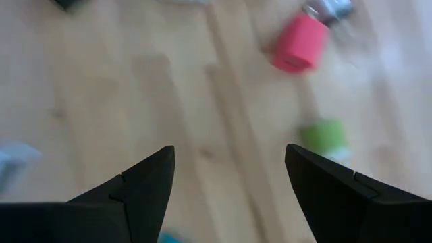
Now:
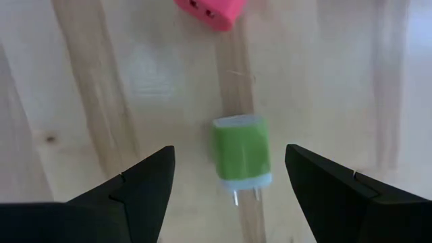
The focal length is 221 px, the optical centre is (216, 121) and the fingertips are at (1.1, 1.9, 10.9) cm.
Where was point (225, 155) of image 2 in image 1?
[318, 142]
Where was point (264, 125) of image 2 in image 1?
[336, 123]
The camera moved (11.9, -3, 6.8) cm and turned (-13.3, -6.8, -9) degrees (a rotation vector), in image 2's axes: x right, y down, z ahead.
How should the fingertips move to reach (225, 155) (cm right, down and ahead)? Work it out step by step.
Match in image 1: (318, 142)
Lens distortion: small
Without the rotation = (318, 142) rotated by (13.3, 6.8, 9) degrees = (351, 109)
Shift in x = 351 - 225 = 126 px
Pixels from centre = 351 - 216 = 135 px
Depth = (focal length * move right - pixels from centre * move ahead) / shift = (221 * 11.9 - 135 * 6.8) / 126 = (2629.9 - 918) / 126 = 1711.9 / 126 = 13.6 cm
Right of the camera = (x - centre x) * depth / focal length = (225 - 216) * 13.6 / 221 = 0.6 cm
Down from the camera = (y - centre y) * depth / focal length = (155 - 121) * 13.6 / 221 = 2.1 cm
From the fingertips = (right, down, depth) - fingertips = (0.6, 2.1, 13.6) - (1.1, 1.9, 10.9) = (-0.5, 0.2, 2.7) cm
Between the fingers? no
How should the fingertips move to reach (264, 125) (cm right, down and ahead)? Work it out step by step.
Match in image 1: (336, 123)
Lens distortion: small
Without the rotation = (336, 123) rotated by (13.3, 6.8, 9) degrees = (377, 92)
Shift in x = 377 - 264 = 113 px
Pixels from centre = 377 - 216 = 161 px
Depth = (focal length * move right - pixels from centre * move ahead) / shift = (221 * 11.9 - 161 * 6.8) / 113 = (2629.9 - 1094.8) / 113 = 1535.1 / 113 = 13.6 cm
Right of the camera = (x - centre x) * depth / focal length = (264 - 216) * 13.6 / 221 = 3.0 cm
Down from the camera = (y - centre y) * depth / focal length = (125 - 121) * 13.6 / 221 = 0.2 cm
From the fingertips = (right, down, depth) - fingertips = (3.0, 0.2, 13.6) - (1.1, 1.9, 10.9) = (1.9, -1.7, 2.7) cm
Between the fingers? no
